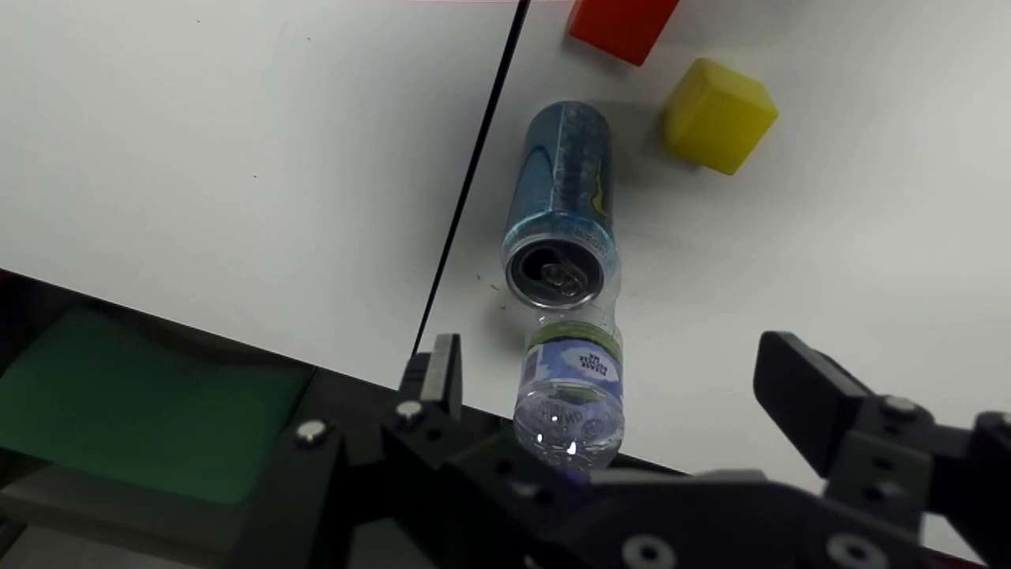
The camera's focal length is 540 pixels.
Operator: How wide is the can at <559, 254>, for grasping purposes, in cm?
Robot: 5.8 centimetres
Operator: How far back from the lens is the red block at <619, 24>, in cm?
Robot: 31.7 centimetres
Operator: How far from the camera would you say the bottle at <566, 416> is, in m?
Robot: 0.346 metres
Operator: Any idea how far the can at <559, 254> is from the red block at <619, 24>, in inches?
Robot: 5.7 inches
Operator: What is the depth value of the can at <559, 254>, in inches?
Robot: 11.4 inches
